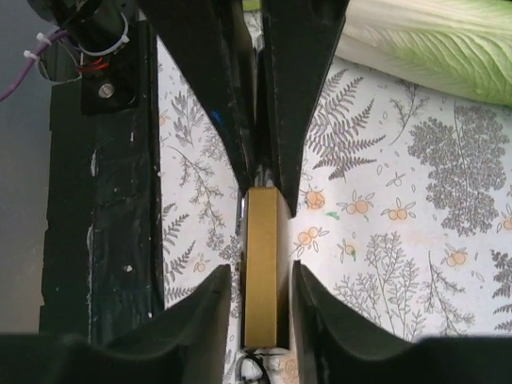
What is the forward (approach-axis) distance from the jaw tips to the key at pixel x=254, y=383 (inches)?
0.7 in
how far sideways is the key at pixel x=254, y=383 from the tool tip
[inches]
0.3 in to the left
